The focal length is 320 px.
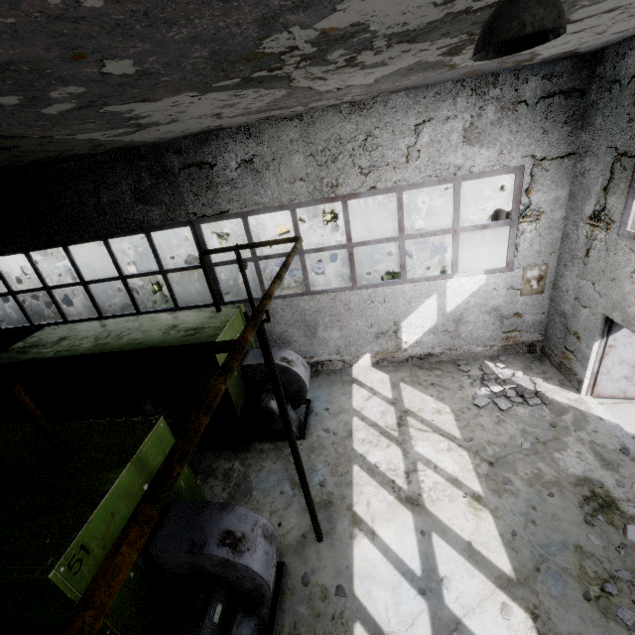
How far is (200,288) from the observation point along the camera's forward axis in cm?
2009

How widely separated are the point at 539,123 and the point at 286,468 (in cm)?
917

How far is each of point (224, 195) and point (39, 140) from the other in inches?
147

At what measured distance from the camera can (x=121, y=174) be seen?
7906 millimetres

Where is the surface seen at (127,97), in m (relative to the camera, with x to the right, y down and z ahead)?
(-2.03, -2.35, 3.39)

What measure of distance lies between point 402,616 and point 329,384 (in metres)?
5.45

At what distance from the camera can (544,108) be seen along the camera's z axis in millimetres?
6520

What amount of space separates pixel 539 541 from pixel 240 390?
620cm

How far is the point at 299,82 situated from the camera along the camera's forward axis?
4.16 metres

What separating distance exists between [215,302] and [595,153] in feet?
28.3

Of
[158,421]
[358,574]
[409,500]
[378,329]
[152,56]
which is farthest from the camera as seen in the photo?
[378,329]

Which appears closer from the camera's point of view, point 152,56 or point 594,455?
point 152,56

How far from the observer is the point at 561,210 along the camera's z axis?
7371mm

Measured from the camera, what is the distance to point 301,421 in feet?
26.8

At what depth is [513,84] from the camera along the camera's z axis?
6.39 metres

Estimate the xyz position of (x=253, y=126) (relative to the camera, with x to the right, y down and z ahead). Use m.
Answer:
(-1.44, -4.30, 7.16)

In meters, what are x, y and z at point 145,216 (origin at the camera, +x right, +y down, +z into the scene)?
(-4.53, -2.65, 8.35)

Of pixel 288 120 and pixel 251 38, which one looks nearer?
pixel 251 38

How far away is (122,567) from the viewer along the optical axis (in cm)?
144

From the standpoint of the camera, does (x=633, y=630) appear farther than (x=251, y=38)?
Yes

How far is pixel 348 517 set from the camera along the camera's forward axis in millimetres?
5922

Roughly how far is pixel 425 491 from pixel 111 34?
291 inches

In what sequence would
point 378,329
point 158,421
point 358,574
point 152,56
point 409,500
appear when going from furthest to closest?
point 378,329
point 409,500
point 358,574
point 158,421
point 152,56
